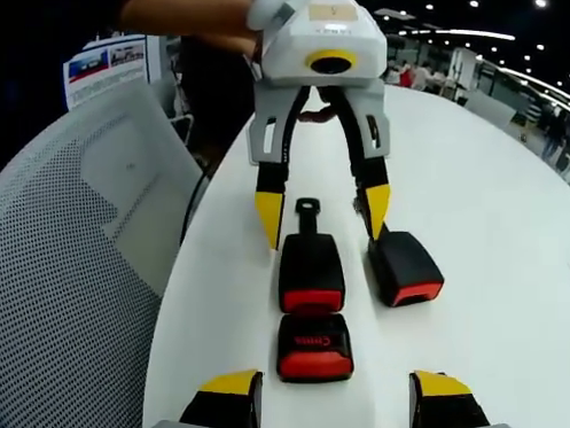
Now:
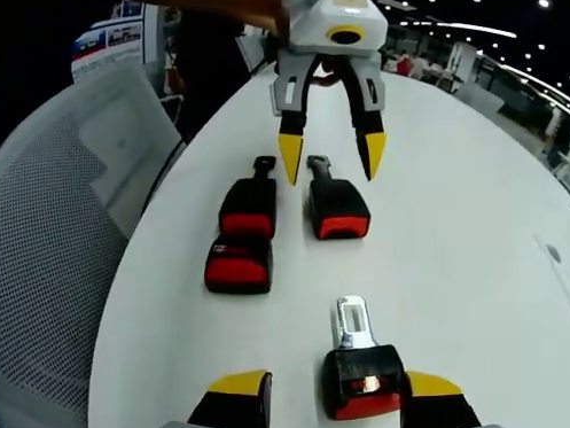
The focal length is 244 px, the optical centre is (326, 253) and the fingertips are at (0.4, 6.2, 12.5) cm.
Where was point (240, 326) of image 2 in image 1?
[323, 414]
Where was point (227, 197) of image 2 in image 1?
[282, 264]
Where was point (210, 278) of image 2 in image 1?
[287, 370]
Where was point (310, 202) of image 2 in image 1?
[374, 263]
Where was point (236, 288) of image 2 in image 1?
[316, 378]
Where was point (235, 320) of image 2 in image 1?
[316, 409]
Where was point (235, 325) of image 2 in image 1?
[318, 414]
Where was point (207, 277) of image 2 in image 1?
[280, 367]
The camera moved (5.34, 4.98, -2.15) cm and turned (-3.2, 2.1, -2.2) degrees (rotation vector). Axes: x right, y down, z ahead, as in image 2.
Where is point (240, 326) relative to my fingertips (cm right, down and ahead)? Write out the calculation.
Match in image 1: (323, 414)
Lens distortion: too large to triangulate
Depth by eye ≈ 17.0 cm
Right of the camera ≈ -6.5 cm
Down from the camera ≈ 5.5 cm
From the fingertips = (right, down, depth) - fingertips = (-6.5, 5.5, 17.0) - (0.4, 6.2, 12.5) = (-6.9, -0.7, 4.5) cm
Between the fingers? no
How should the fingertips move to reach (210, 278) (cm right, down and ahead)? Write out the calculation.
Match in image 1: (287, 370)
Lens distortion: too large to triangulate
Depth by eye ≈ 16.7 cm
Right of the camera ≈ -8.7 cm
Down from the camera ≈ 1.8 cm
From the fingertips = (right, down, depth) - fingertips = (-8.7, 1.8, 16.7) - (0.4, 6.2, 12.5) = (-9.1, -4.4, 4.2) cm
Between the fingers? no
